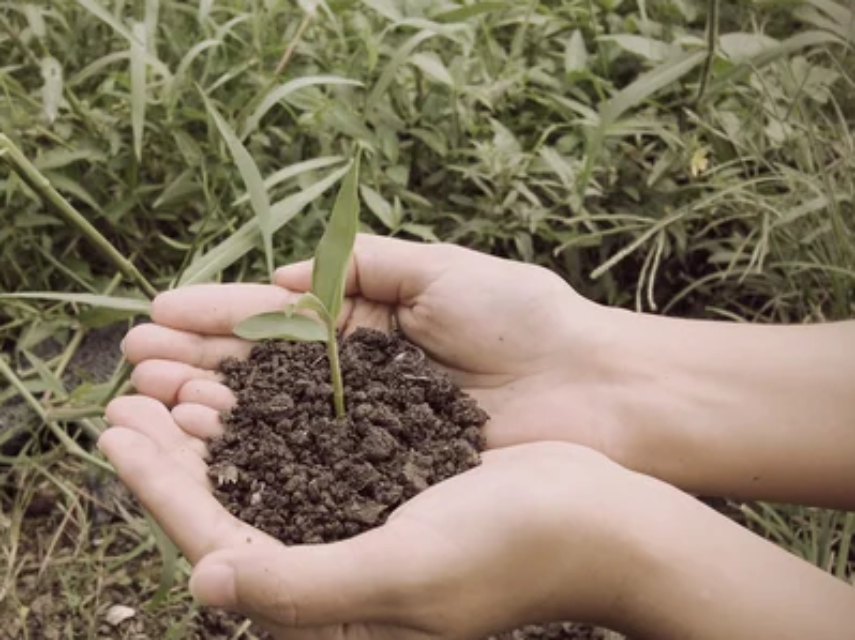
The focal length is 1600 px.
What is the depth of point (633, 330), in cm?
53.6
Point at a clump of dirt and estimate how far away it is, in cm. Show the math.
Position in the image: (328, 452)
Endpoints: (208, 467), (476, 405)
Apparent size = sqrt((476 - 208)**2 + (467 - 405)**2) = 275 px
Actual size ~ 8.9 cm
Distance = focal length * actual size / apparent size = 1600 * 8.9 / 275 = 51.8 cm
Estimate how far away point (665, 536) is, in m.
0.459
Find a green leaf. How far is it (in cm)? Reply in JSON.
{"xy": [9, 298], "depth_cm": 52.9}
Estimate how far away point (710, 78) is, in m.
0.645
